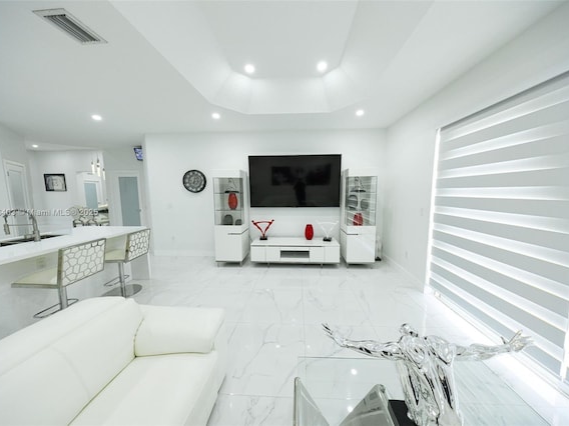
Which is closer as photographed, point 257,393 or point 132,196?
point 257,393

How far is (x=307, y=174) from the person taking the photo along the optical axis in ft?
12.7

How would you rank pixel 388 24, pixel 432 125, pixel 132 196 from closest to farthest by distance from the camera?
pixel 388 24 < pixel 432 125 < pixel 132 196

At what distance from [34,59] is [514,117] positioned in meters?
4.35

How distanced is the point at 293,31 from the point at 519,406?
3257mm

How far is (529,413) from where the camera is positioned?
3.02 ft

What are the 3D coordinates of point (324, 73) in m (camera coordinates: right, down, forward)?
(0.58, -1.98, 2.83)

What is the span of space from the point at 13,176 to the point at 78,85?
3.34m

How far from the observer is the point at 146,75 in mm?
2203

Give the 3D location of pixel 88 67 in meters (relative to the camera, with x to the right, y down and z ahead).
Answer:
(-1.96, -1.46, 2.09)

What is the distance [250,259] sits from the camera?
3878 millimetres

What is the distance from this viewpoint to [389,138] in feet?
12.2

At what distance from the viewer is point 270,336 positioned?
195 cm

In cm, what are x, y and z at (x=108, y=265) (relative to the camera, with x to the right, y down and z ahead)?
(-243, 73, 288)

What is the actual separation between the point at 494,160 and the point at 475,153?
9.3 inches

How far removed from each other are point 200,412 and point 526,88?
3103 mm

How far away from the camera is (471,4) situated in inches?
51.9

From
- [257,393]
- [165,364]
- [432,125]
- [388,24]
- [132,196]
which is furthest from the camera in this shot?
[132,196]

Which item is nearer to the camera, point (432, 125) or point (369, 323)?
point (369, 323)

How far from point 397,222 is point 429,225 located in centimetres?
82

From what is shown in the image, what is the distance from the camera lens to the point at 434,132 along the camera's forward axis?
2.51 metres

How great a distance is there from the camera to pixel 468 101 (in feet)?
6.56

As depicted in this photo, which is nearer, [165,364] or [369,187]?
[165,364]
